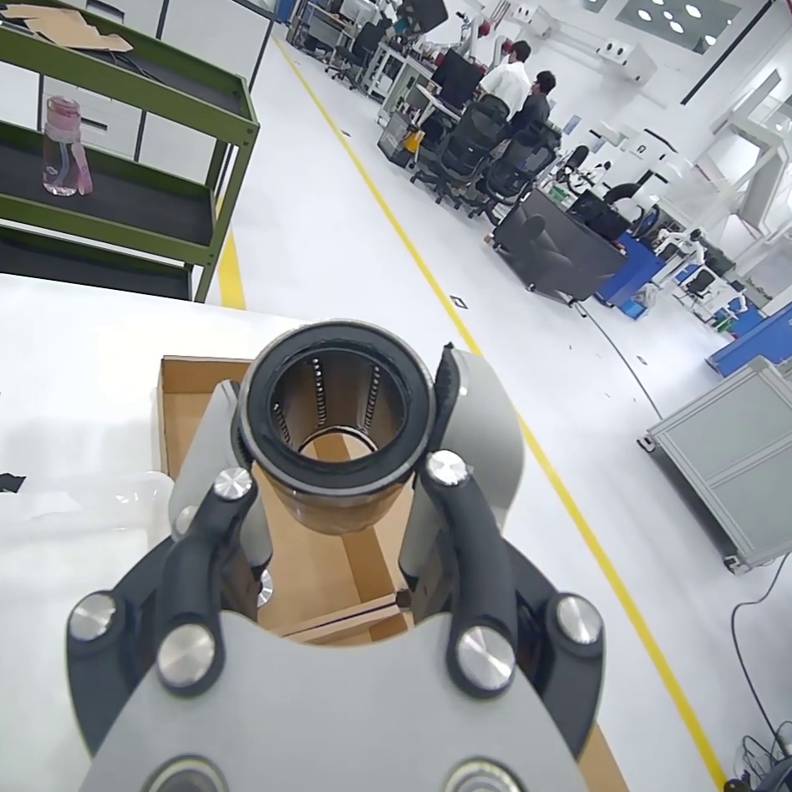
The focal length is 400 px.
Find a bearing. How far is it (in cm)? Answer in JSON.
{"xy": [336, 493], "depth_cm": 9.5}
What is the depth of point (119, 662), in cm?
6.1
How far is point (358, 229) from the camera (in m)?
2.530
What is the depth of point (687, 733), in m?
1.202
